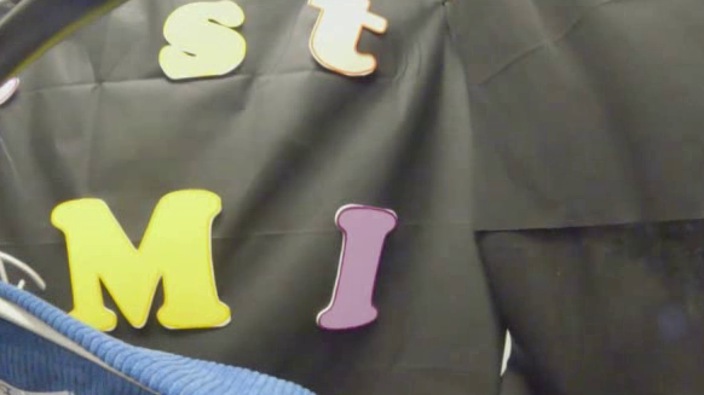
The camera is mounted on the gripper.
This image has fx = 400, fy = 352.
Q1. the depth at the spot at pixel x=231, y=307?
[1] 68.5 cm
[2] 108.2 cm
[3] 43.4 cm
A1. [1] 68.5 cm

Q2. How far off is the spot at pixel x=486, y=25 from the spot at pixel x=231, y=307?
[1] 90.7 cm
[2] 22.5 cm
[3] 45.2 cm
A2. [1] 90.7 cm

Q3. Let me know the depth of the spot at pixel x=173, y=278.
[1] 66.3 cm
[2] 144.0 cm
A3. [1] 66.3 cm

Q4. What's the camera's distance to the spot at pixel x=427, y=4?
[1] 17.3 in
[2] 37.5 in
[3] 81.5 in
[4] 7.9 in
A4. [2] 37.5 in

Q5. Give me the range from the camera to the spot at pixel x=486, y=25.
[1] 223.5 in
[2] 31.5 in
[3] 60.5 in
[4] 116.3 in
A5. [2] 31.5 in

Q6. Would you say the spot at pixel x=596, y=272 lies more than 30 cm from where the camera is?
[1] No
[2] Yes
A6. [2] Yes

